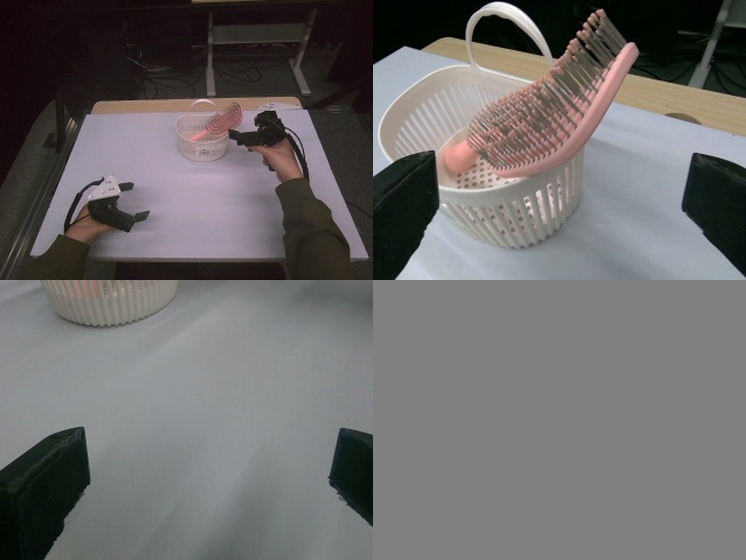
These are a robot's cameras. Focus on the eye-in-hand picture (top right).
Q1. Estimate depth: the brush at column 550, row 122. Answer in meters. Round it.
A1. It's 0.12 meters away.

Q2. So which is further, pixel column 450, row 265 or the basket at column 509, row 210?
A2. Looks like pixel column 450, row 265.

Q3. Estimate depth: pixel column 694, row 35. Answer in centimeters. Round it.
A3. Estimated at 167 centimeters.

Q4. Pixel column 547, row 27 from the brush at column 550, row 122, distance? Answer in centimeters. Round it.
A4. It's about 130 centimeters.

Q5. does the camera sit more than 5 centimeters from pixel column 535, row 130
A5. yes

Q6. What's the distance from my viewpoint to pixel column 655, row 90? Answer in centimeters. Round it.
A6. 37 centimeters, roughly.

